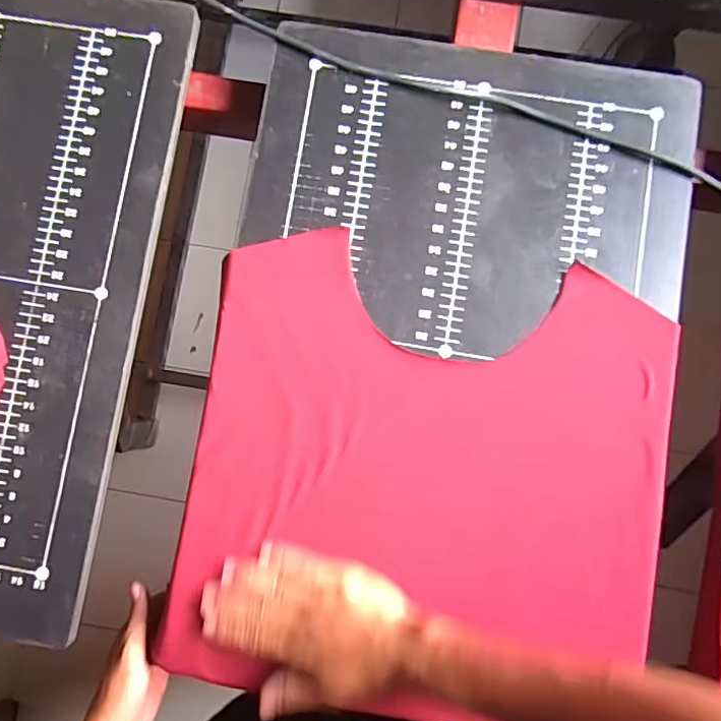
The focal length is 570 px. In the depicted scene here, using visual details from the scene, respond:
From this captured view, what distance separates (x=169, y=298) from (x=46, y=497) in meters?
0.899

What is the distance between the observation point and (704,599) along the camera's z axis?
1.802ft

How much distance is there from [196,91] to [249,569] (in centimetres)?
47.1

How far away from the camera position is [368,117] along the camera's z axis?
53.5 centimetres

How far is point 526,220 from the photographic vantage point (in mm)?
538

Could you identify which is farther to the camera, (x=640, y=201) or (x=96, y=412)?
(x=640, y=201)

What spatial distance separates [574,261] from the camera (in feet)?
1.756

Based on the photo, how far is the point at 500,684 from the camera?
406 mm

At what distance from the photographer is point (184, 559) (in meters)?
0.483

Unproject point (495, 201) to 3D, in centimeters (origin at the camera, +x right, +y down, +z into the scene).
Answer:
(12.2, -14.6, 53.6)

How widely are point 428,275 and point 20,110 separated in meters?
0.415

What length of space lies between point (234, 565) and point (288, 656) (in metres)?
0.083

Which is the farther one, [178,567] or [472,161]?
[472,161]

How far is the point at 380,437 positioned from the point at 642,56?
48.72 inches

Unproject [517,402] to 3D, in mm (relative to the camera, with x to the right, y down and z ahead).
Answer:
(136, 37, 522)

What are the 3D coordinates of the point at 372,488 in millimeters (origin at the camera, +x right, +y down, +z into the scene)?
(9, 112, 502)

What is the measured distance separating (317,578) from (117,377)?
0.808 ft

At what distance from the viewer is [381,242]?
52.2 cm

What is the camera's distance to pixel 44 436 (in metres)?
0.485

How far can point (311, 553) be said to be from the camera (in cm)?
48.2
